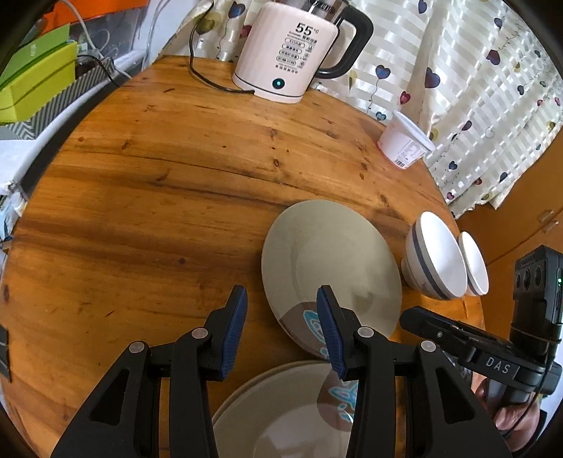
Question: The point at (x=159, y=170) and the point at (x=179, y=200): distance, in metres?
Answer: 0.043

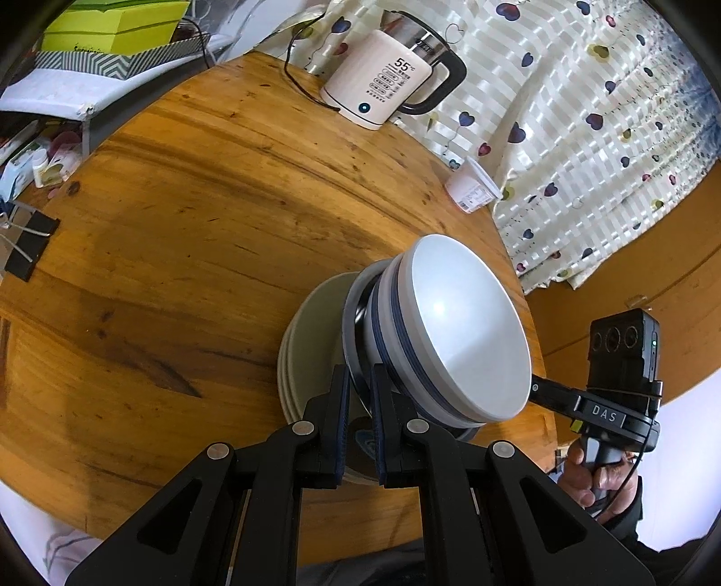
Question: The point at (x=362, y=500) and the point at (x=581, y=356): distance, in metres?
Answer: 1.158

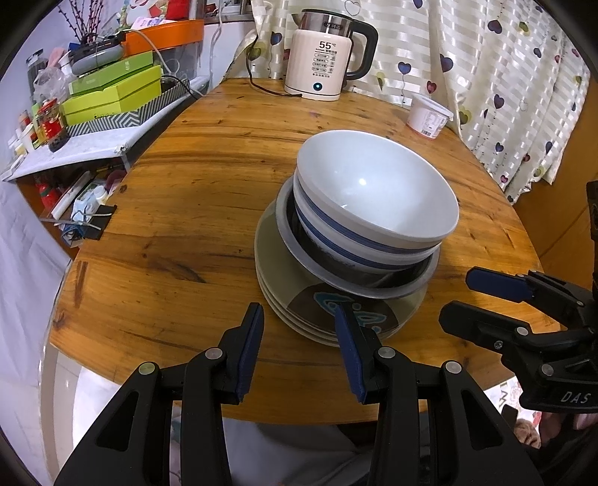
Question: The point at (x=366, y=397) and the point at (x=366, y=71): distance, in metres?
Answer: 0.653

